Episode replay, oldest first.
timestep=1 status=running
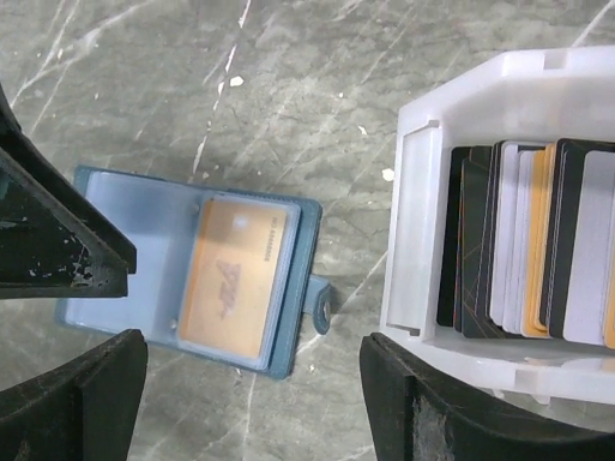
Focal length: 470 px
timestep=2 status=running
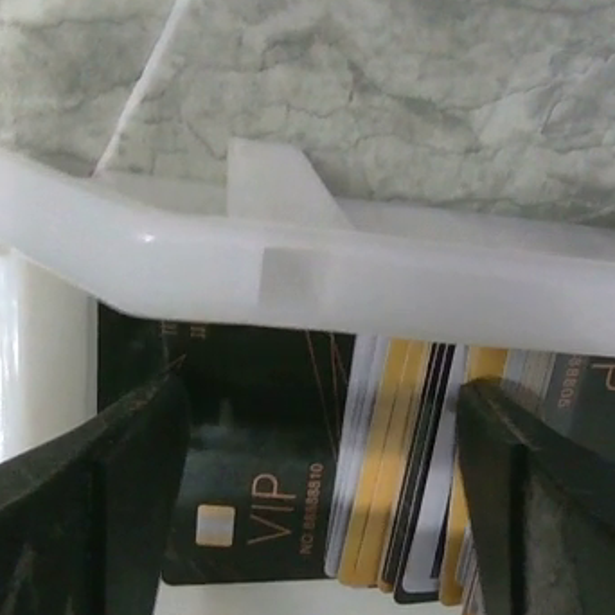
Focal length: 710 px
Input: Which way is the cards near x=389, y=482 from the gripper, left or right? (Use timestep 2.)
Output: Pretty sure it's right.
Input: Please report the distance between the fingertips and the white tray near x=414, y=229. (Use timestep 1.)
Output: About 10.2 centimeters.
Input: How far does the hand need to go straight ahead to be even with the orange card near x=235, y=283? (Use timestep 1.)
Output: About 9.2 centimeters along the axis.
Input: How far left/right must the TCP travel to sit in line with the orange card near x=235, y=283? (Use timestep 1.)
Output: Estimate: 1.7 centimeters to the left.
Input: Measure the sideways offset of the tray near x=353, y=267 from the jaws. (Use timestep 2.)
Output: Just about 0.4 centimeters to the right.
